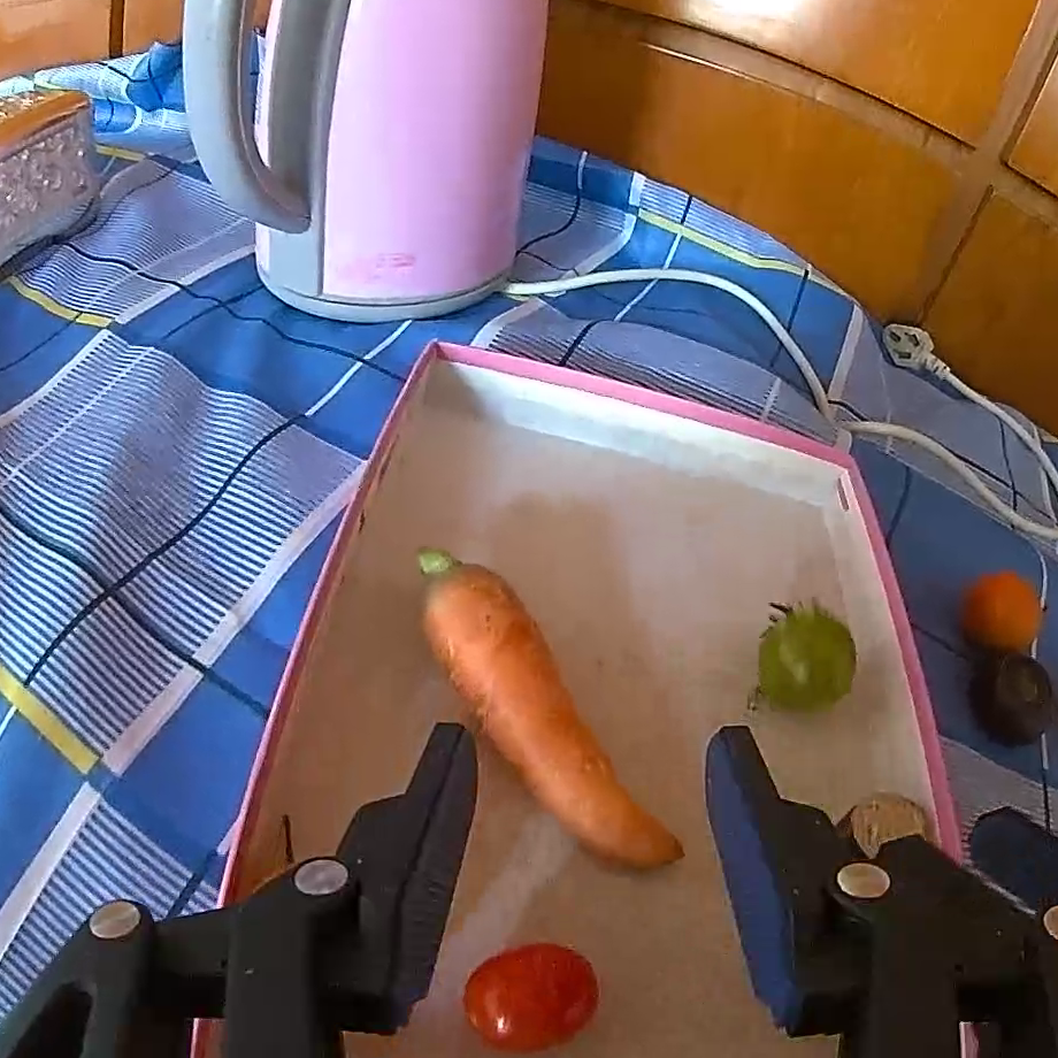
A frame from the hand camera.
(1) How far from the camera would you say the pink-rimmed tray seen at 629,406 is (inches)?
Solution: 10.9 inches
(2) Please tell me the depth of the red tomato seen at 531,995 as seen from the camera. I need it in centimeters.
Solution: 12.9 centimeters
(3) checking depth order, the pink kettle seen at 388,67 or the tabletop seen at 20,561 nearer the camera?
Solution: the tabletop
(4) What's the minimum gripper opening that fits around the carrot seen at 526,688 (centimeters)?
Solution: 2.4 centimeters
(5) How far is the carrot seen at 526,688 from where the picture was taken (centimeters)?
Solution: 17.8 centimeters
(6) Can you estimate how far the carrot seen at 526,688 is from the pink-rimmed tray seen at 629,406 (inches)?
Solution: 5.5 inches
